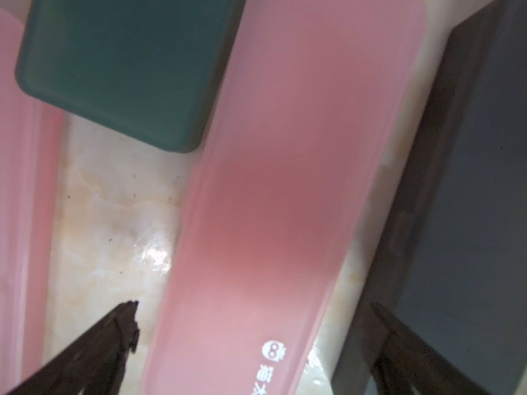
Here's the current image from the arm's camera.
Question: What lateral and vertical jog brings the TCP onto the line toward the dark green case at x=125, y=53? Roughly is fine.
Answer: 5 cm left and 9 cm up

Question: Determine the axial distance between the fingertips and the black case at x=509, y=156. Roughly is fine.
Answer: 3 cm

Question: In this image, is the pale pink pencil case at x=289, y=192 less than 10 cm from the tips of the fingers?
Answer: yes

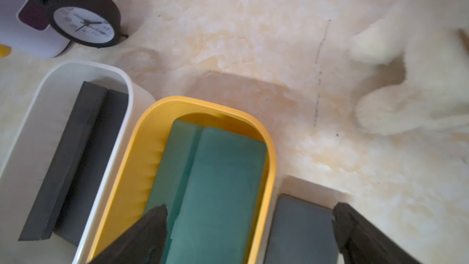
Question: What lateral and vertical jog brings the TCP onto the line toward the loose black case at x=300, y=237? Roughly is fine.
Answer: 5 cm right and 10 cm down

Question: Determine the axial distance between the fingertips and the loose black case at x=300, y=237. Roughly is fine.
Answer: 5 cm

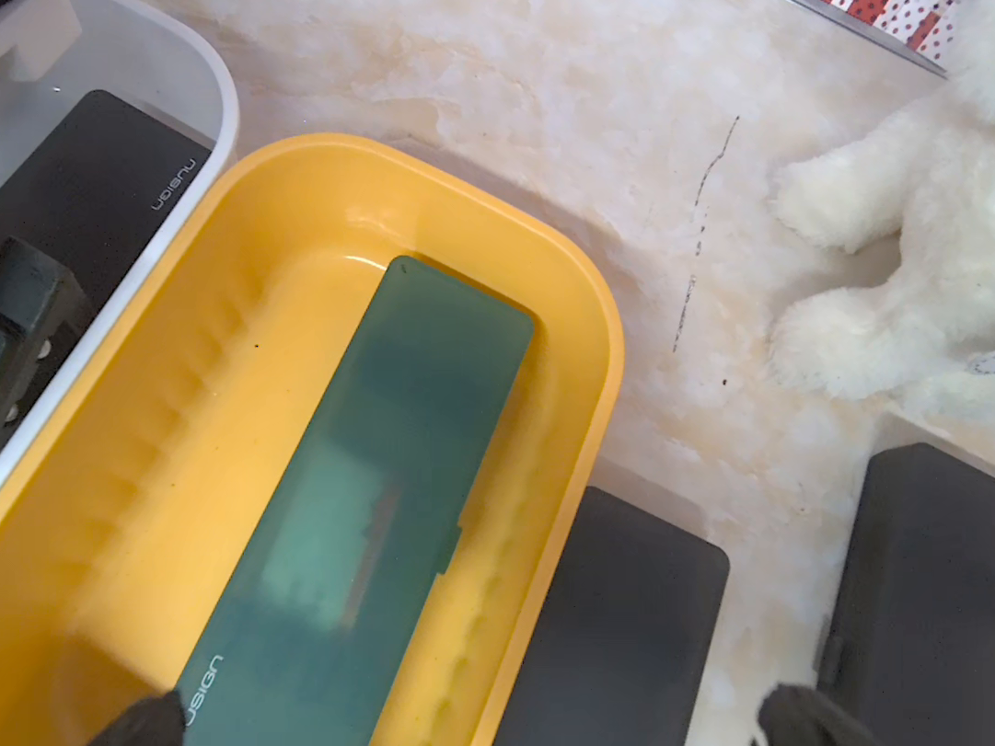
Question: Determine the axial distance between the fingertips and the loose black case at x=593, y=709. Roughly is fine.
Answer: 9 cm

